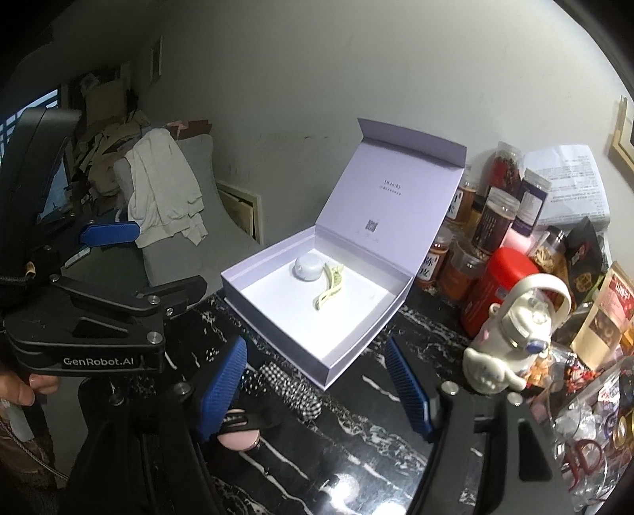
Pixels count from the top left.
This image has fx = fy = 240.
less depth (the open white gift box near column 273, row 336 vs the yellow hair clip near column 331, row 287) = the open white gift box
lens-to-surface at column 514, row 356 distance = 20.7 cm
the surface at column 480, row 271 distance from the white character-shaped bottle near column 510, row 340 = 17.7 cm
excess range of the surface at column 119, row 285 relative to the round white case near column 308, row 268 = 34.5 cm
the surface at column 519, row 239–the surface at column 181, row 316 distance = 60.8 cm
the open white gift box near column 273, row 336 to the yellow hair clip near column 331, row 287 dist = 14.0 cm
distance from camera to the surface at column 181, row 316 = 36.1 cm
